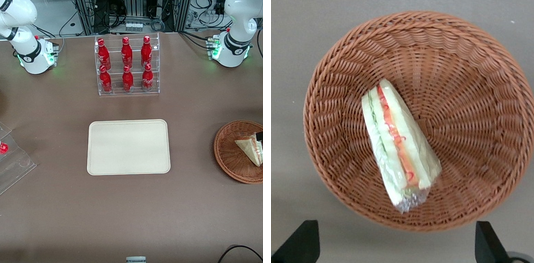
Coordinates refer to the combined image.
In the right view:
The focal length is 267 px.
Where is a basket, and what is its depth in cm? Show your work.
Location: (486, 95)
Edge pixels: (313, 75), (525, 166)
Apparent size = √((525 - 313)² + (166 - 75)²) = 231 px
Physical size ≈ 28.5 cm
Depth = focal length · physical size / apparent size = 267 · 28.5 / 231 = 32.9 cm
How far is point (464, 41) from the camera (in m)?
0.30
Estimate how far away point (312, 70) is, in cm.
36.7
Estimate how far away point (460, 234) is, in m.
0.45
